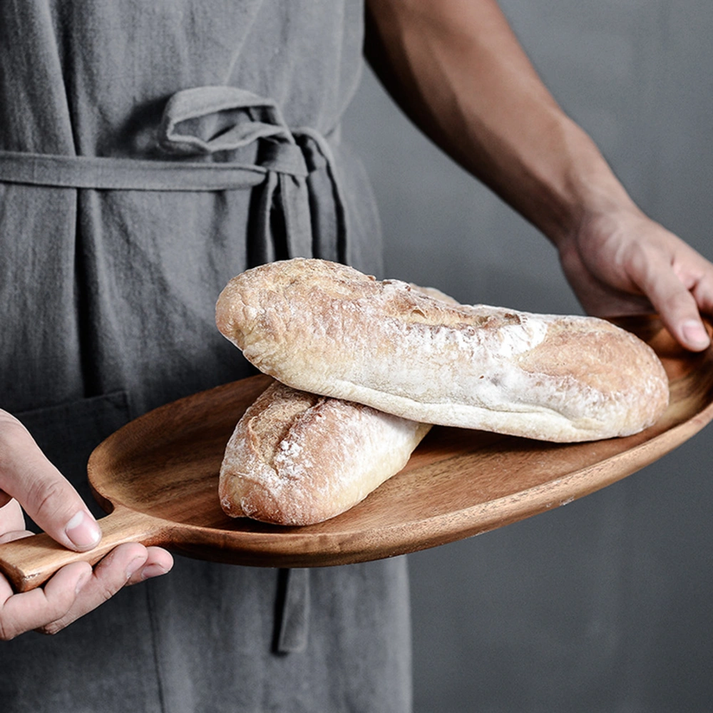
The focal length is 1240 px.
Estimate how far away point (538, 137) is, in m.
0.98
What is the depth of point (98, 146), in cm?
78.0
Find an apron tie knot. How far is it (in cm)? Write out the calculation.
Pixel: (277, 152)
Edges: (187, 89), (345, 253)
Apparent size = sqrt((345 - 187)^2 + (253 - 89)^2) = 228 px
Real size: about 15.3 cm
Depth = focal length * real size / apparent size = 1240 * 15.3 / 228 = 83.2 cm
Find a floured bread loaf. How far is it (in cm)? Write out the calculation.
Pixel: (440, 354)
Edges: (216, 308), (665, 401)
Apparent size = sqrt((665 - 216)^2 + (401 - 308)^2) = 459 px
Real size: about 27.4 cm
Depth = focal length * real size / apparent size = 1240 * 27.4 / 459 = 74.0 cm
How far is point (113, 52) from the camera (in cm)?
76.7
